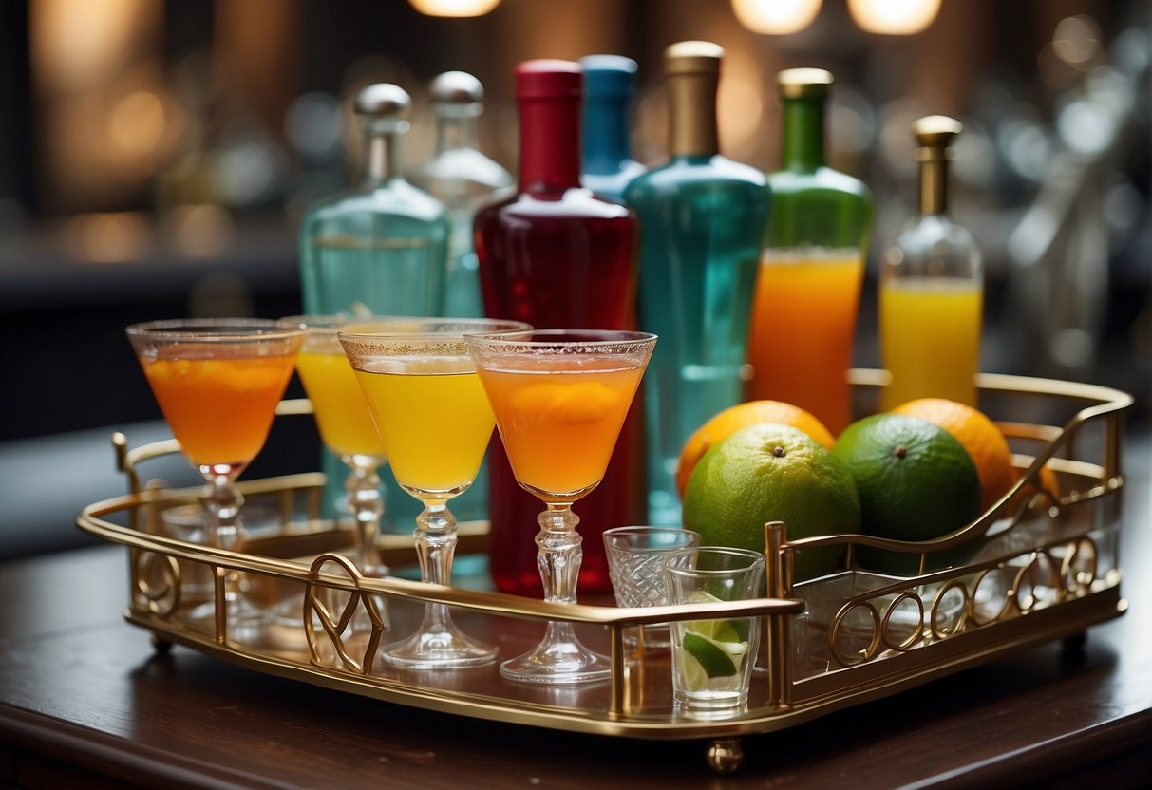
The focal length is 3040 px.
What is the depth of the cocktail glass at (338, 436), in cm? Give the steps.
Opposite edges: (375, 318), (363, 575)
Actual size ~ 13.6 cm
Size in pixels = sqrt((375 - 363)**2 + (575 - 318)**2) = 257 px
Distance from the camera = focal length * actual size / size in pixels = 3040 * 13.6 / 257 = 160.9 cm
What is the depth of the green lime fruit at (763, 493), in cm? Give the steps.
Opposite edges: (695, 464), (860, 529)
Actual size ~ 8.6 cm
Size in pixels = sqrt((860 - 695)**2 + (529 - 464)**2) = 177 px
Distance from the camera = focal length * actual size / size in pixels = 3040 * 8.6 / 177 = 147.7 cm
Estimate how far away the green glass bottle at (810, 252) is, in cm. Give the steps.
Opposite edges: (828, 72), (791, 404)
Actual size ~ 18.9 cm
Size in pixels = sqrt((828 - 791)**2 + (404 - 72)**2) = 334 px
Distance from the camera = focal length * actual size / size in pixels = 3040 * 18.9 / 334 = 172.0 cm
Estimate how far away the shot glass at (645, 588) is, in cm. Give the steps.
Opposite edges: (651, 526), (651, 649)
Actual size ~ 5.8 cm
Size in pixels = 649 - 526 = 123 px
Distance from the camera = focal length * actual size / size in pixels = 3040 * 5.8 / 123 = 143.3 cm
